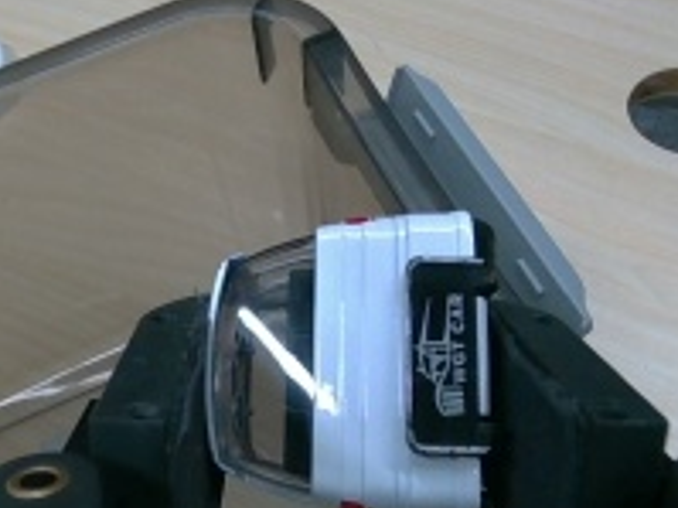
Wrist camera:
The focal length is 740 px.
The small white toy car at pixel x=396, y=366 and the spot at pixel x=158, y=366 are 28 millimeters apart.
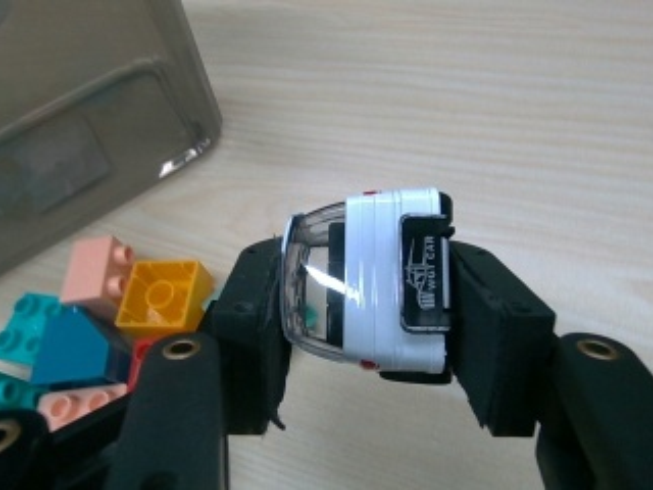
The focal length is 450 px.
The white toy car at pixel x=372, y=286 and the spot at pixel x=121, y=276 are 148 millimeters apart.
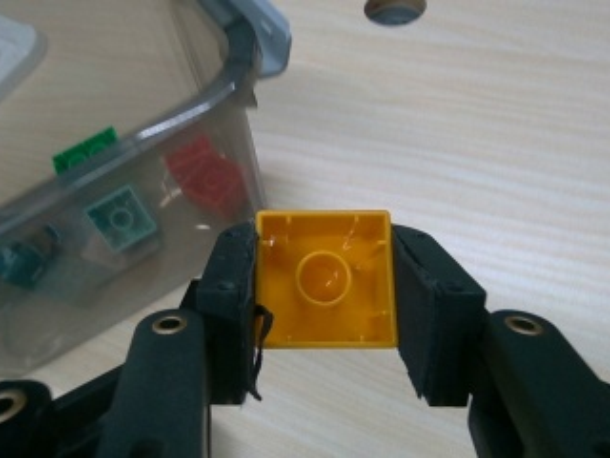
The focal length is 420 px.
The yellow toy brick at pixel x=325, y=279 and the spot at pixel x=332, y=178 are 183 millimeters apart.
